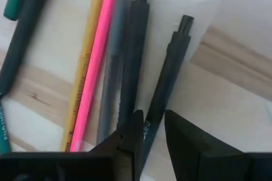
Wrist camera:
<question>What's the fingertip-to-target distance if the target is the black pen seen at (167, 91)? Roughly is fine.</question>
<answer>0.02 metres from the fingertips.</answer>
